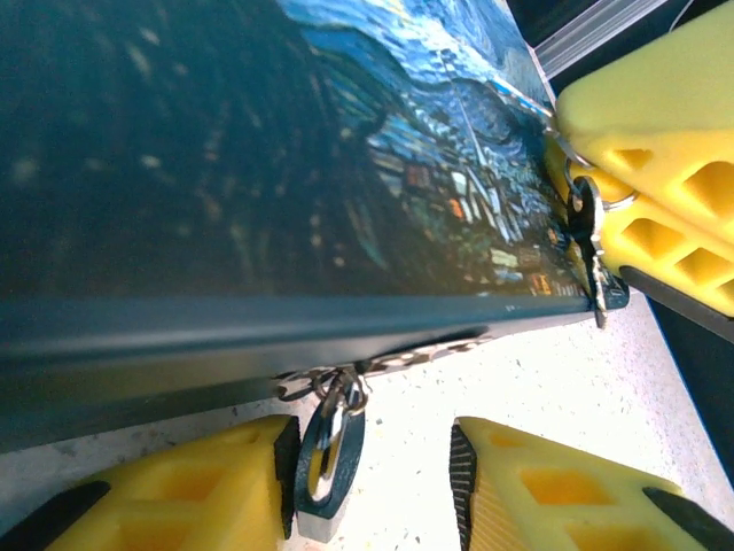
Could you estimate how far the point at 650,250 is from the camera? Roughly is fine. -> 10 cm
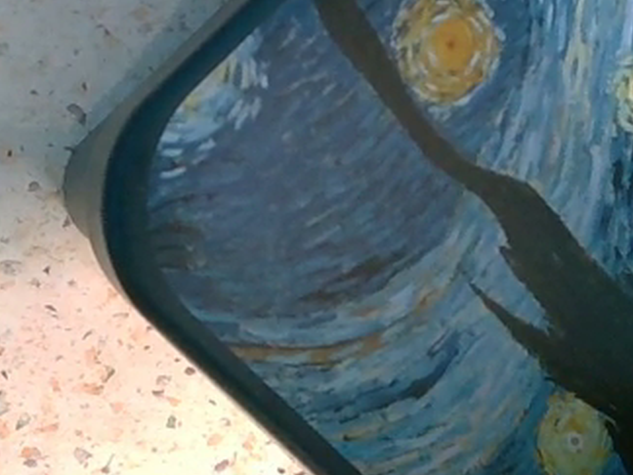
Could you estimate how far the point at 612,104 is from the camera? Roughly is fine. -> 9 cm
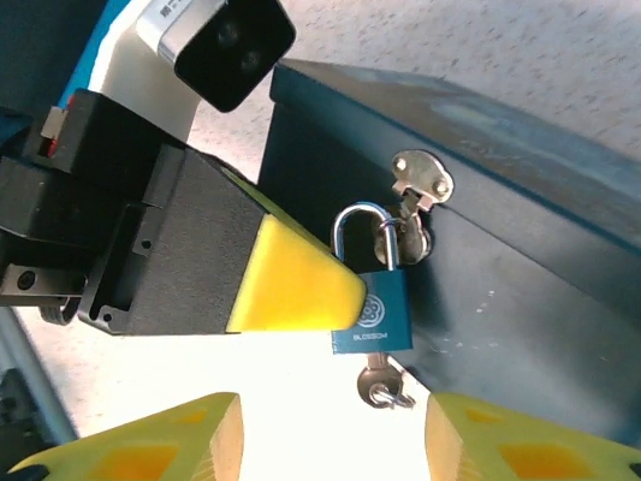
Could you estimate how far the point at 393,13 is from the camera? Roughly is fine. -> 34 cm
